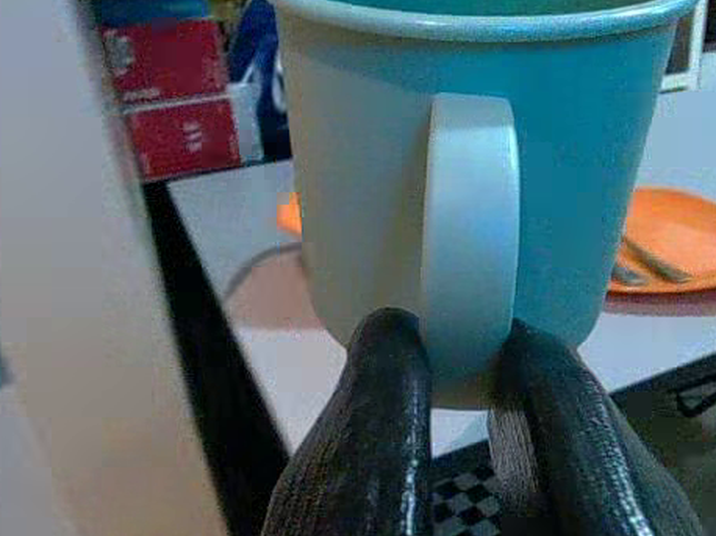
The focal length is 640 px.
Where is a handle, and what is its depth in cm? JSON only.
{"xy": [472, 158], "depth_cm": 8.6}
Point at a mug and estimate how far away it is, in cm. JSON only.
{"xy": [472, 80], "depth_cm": 9.6}
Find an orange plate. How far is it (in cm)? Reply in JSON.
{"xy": [694, 233], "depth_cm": 53.3}
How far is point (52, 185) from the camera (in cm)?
36.0
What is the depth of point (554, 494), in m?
0.06
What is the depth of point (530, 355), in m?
0.08
